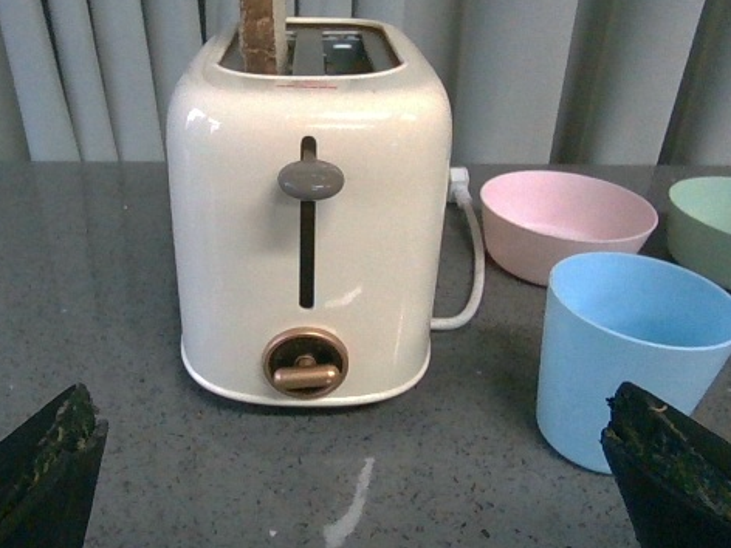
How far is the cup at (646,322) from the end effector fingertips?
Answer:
10.1 in
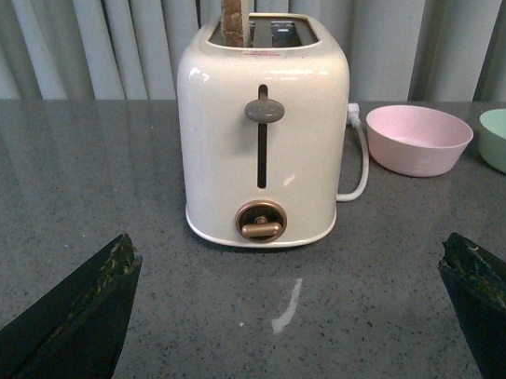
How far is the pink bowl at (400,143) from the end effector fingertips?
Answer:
13.1 in
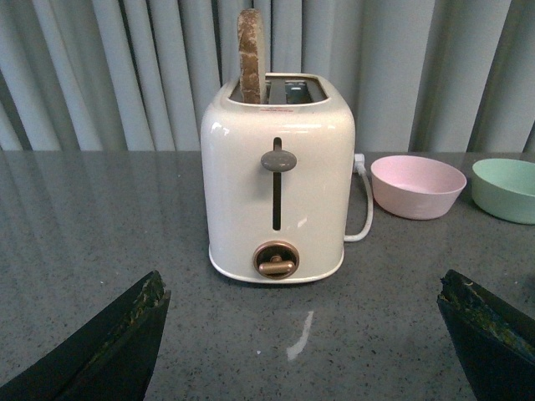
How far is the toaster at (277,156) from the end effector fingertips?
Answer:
5.1 in
